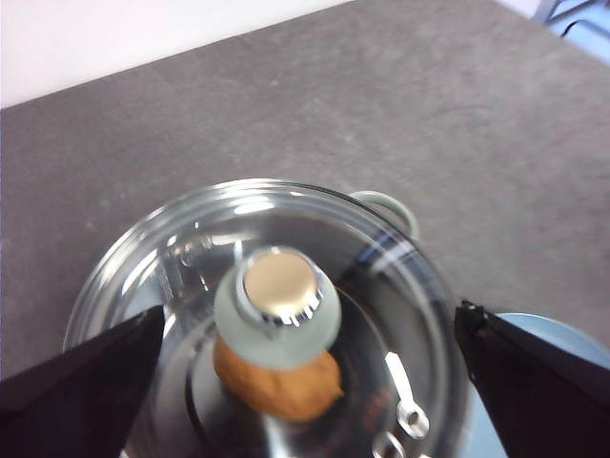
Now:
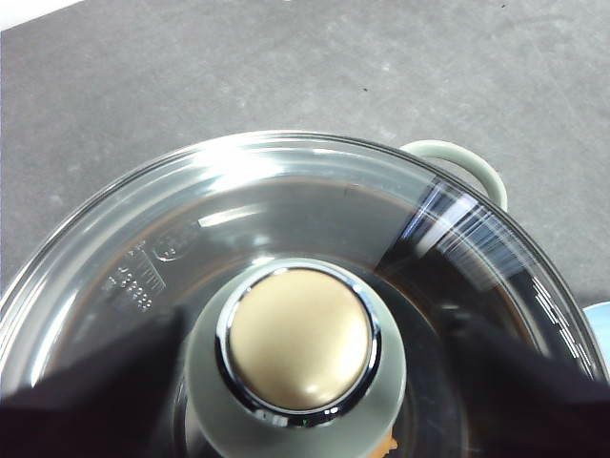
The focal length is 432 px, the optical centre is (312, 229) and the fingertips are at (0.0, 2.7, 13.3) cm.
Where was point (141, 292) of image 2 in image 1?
[169, 287]
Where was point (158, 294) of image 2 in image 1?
[178, 290]
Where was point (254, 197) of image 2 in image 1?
[250, 222]
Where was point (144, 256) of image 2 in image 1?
[175, 260]
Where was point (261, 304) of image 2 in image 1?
[260, 269]
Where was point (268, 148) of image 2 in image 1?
[261, 191]
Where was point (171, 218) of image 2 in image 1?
[194, 234]
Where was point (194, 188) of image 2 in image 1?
[212, 215]
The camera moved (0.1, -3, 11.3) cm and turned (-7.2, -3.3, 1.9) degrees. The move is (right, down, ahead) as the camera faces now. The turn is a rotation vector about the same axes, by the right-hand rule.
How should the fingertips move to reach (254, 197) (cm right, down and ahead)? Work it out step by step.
Same point in image 1: (250, 222)
Lens distortion: small
With the camera's turn undone = (250, 222) rotated by (7.2, 3.3, -1.9) degrees = (274, 169)
Parallax in y = 169 - 197 = -28 px
Pixels from centre = 169 - 229 = -60 px
Depth = (focal length · move down - pixels from centre · move ahead) / parallax = (432 · (-3) - (-60) · 11.3) / (-28) = (-1296 - (-678)) / (-28) = -618 / (-28) = 22.1 cm
Right of the camera = (x - centre x) · depth / focal length = (254 - 312) · 22.1 / 432 = -3.0 cm
Down from the camera = (y - centre y) · depth / focal length = (197 - 229) · 22.1 / 432 = -1.6 cm
Offset = (right, down, depth) - fingertips = (-3.0, -1.6, 22.1) - (0.0, 2.7, 13.3) = (-3.0, -4.3, 8.8) cm
If I closed now, would that point be between the fingertips? no
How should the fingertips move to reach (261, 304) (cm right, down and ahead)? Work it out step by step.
Same point in image 1: (260, 269)
Lens distortion: small
With the camera's turn undone = (260, 269) rotated by (7.2, 3.3, -1.9) degrees = (286, 216)
Parallax in y = 216 - 304 = -88 px
Pixels from centre = 216 - 229 = -13 px
Depth = (focal length · move down - pixels from centre · move ahead) / parallax = (432 · (-3) - (-13) · 11.3) / (-88) = (-1296 - (-146.9)) / (-88) = -1149.1 / (-88) = 13.1 cm
Right of the camera = (x - centre x) · depth / focal length = (261 - 312) · 13.1 / 432 = -1.5 cm
Down from the camera = (y - centre y) · depth / focal length = (304 - 229) · 13.1 / 432 = 2.3 cm
Offset = (right, down, depth) - fingertips = (-1.5, 2.3, 13.1) - (0.0, 2.7, 13.3) = (-1.5, -0.4, -0.2) cm
If I closed now, would that point be between the fingertips? yes
